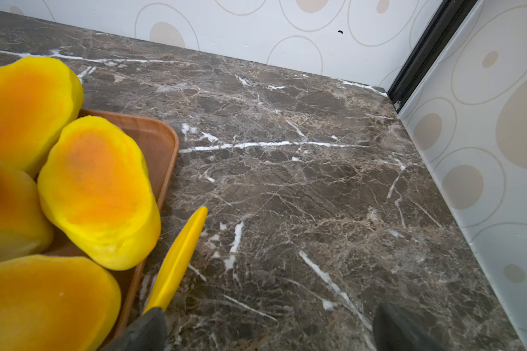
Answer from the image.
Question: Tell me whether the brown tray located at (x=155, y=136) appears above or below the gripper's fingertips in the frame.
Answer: Above

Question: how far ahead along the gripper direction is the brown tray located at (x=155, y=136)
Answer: 15.7 cm

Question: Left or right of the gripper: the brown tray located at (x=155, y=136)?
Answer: Left

